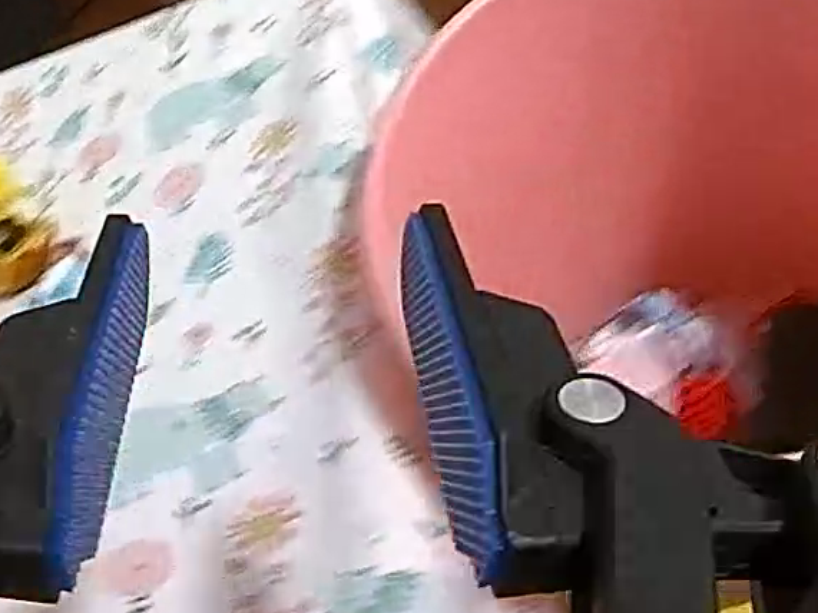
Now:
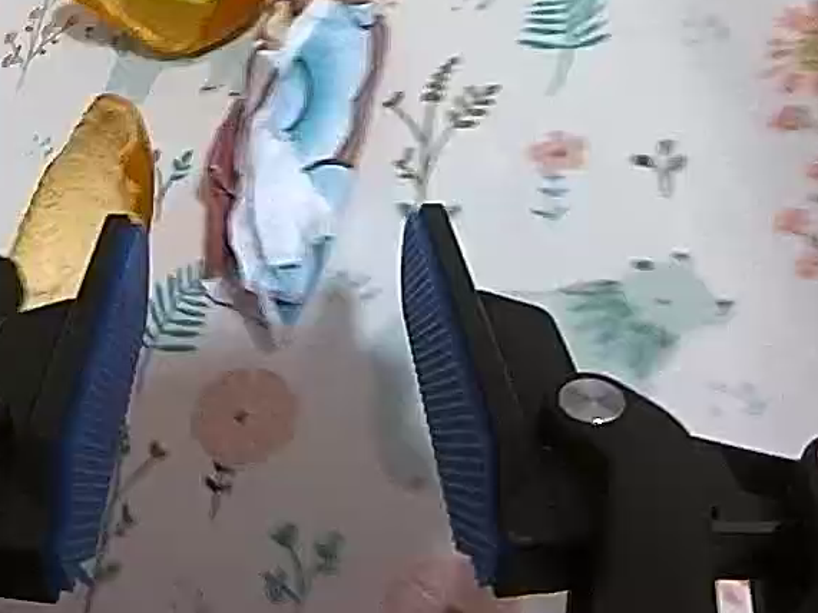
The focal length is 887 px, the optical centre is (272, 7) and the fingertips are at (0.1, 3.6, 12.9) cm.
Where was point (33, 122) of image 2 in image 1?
out of view
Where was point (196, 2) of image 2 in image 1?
[4, 263]
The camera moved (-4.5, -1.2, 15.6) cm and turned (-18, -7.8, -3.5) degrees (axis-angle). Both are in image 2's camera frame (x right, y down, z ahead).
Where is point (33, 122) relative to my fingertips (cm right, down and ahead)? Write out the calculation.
Same point in image 1: out of view, so can't triangulate
Depth ≈ 24.2 cm
Right of the camera ≈ -6.7 cm
Down from the camera ≈ 3.2 cm
Offset = (right, down, depth) − fingertips = (-6.7, 3.2, 24.2) − (0.1, 3.6, 12.9) = (-6.8, -0.4, 11.3) cm
If I closed now, would that point be between the fingertips? no
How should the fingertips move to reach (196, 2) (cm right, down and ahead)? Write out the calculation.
Same point in image 1: (4, 263)
Lens distortion: too large to triangulate
Depth ≈ 21.4 cm
Right of the camera = (x − centre x) × depth ÷ focal length = (196 − 272) × 21.4 ÷ 887 = -1.8 cm
Down from the camera = (y − centre y) × depth ÷ focal length = (2 − 7) × 21.4 ÷ 887 = -0.1 cm
Offset = (right, down, depth) − fingertips = (-1.8, -0.1, 21.4) − (0.1, 3.6, 12.9) = (-1.9, -3.7, 8.5) cm
If I closed now, would that point be between the fingertips? no
